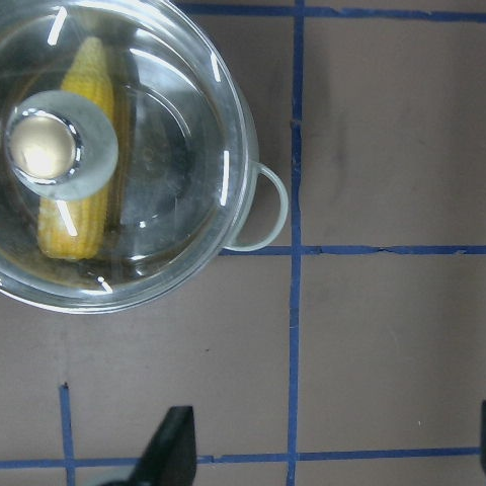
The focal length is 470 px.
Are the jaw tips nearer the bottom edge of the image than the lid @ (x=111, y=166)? yes
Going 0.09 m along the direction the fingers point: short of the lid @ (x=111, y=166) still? yes
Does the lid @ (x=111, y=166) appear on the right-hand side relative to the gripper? no
